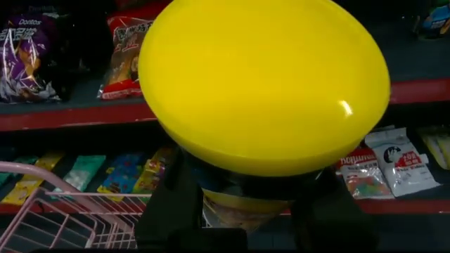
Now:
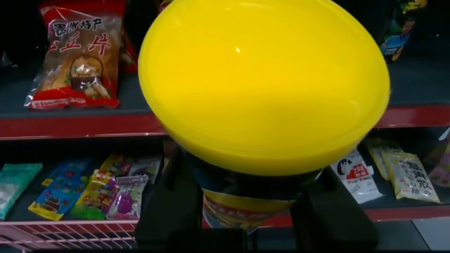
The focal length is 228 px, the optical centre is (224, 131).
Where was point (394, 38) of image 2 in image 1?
[440, 9]
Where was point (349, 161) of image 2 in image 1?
[398, 149]
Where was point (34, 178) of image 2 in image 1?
[100, 167]
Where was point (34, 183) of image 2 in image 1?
[100, 171]
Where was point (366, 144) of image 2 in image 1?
[419, 131]
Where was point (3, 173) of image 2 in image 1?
[77, 163]
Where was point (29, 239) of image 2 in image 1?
[100, 211]
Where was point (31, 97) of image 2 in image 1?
[101, 90]
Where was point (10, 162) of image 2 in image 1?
[82, 154]
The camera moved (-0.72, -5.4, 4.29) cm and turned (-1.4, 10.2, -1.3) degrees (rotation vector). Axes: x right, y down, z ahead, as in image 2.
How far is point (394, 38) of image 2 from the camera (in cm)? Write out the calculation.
Match in image 1: (440, 9)
Lens distortion: small
With the camera's turn undone = (440, 9) rotated by (1.4, -10.2, 1.3) degrees = (378, 23)
Parallax in x = 378 - 394 = -16 px
Pixels from centre = 378 - 224 = 154 px
Depth = (focal length * move right - pixels from centre * move ahead) / parallax = (228 * (-0.72) - 154 * 4.29) / (-16) = (-164.16 - 660.66) / (-16) = -824.82 / (-16) = 51.6 cm
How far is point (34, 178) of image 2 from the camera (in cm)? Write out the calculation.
Match in image 1: (100, 167)
Lens distortion: small
With the camera's turn undone = (100, 167) rotated by (1.4, -10.2, 1.3) degrees = (41, 162)
Parallax in y = 162 - 178 = -16 px
Pixels from centre = 162 - 131 = 31 px
Depth = (focal length * move down - pixels from centre * move ahead) / parallax = (228 * (-5.4) - 31 * 4.29) / (-16) = (-1231.2 - 132.99) / (-16) = -1364.19 / (-16) = 85.3 cm
